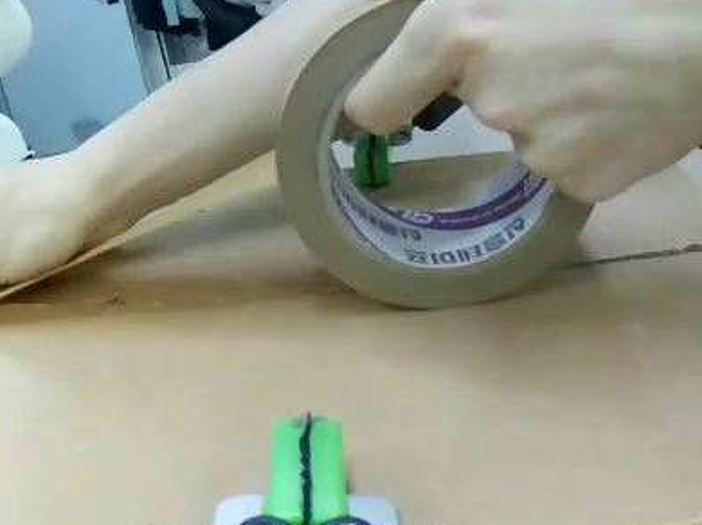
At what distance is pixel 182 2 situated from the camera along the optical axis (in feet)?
11.252

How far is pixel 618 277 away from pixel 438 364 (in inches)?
3.34

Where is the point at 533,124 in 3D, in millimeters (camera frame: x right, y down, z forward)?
(53, -39, 178)

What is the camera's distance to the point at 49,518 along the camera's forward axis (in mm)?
157

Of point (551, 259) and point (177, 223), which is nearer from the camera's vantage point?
point (551, 259)

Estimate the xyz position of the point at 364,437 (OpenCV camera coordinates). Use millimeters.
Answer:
(4, 50, 178)

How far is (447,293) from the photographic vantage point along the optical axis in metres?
0.228

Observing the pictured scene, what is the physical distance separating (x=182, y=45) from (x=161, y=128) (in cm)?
389.7

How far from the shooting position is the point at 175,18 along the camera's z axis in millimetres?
3447

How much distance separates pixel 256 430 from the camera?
7.26 inches

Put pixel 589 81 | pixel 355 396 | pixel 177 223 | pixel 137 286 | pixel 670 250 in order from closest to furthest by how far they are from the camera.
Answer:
pixel 589 81
pixel 355 396
pixel 670 250
pixel 137 286
pixel 177 223

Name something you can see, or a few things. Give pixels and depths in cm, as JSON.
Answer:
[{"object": "tape roll", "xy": [434, 193], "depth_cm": 30.5}]

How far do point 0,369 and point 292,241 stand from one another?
0.455 ft

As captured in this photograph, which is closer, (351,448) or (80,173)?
(351,448)

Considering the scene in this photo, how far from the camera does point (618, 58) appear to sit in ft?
0.509

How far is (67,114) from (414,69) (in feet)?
13.166

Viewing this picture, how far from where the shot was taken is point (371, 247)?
0.731ft

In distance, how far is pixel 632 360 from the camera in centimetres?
19.2
